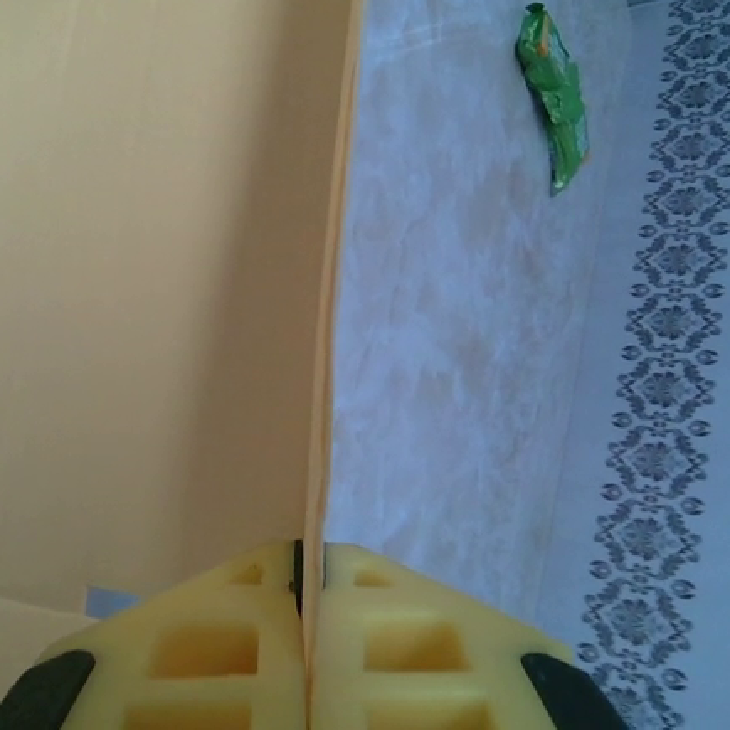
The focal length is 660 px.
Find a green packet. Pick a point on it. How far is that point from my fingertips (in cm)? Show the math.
Where the fingertips would meet: pixel (311, 583), depth: about 9.3 cm
Green packet: pixel (550, 73), depth: about 43.9 cm
Forward = object depth - fingertip depth = 43.9 - 9.3 = 34.6 cm
Right of the fingertips: about 16.3 cm
Down from the fingertips: about -20.9 cm
Straight-line distance = sqrt(forward^2 + right^2 + down^2) = sqrt(34.6^2 + 16.3^2 + (-20.9)^2) = 43.6 cm
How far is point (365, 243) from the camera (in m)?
0.30
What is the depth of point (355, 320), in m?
0.29
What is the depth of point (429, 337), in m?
0.35
